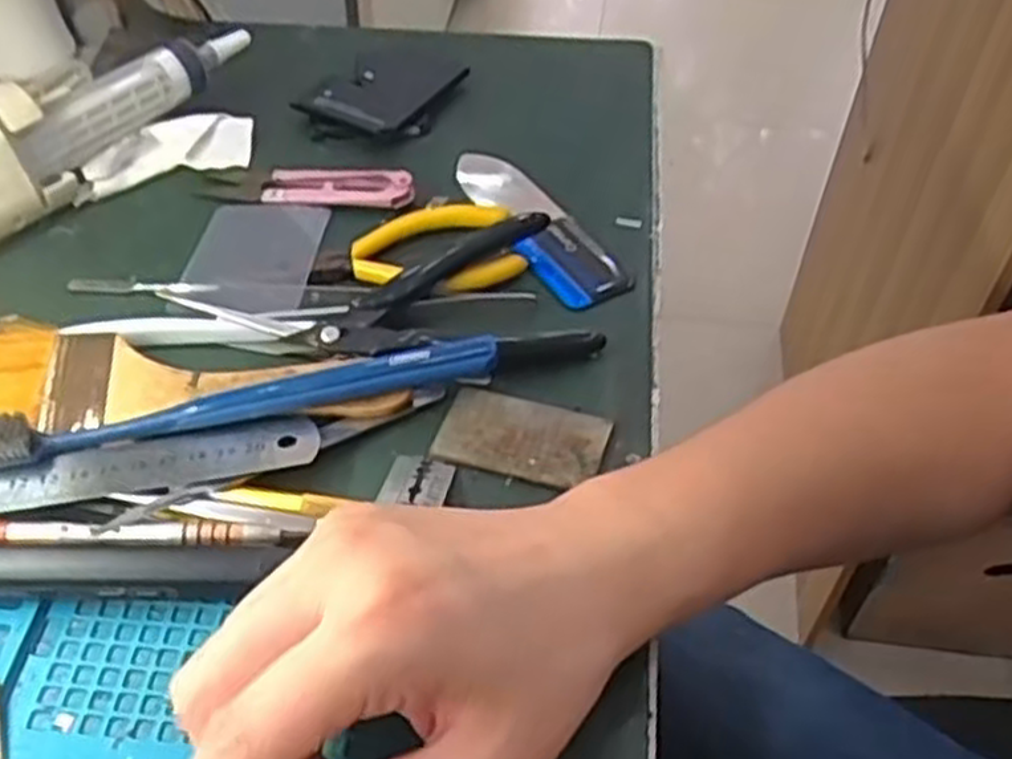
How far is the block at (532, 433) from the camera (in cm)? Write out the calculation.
Opposite edges: (442, 419), (604, 462)
Actual size ≈ 6.1 cm
Apparent size = √((604 − 442)² + (462 − 419)²) = 168 px
Focal length ≈ 960 px
Distance = focal length × actual size / apparent size = 960 × 6.1 / 168 = 34.9 cm
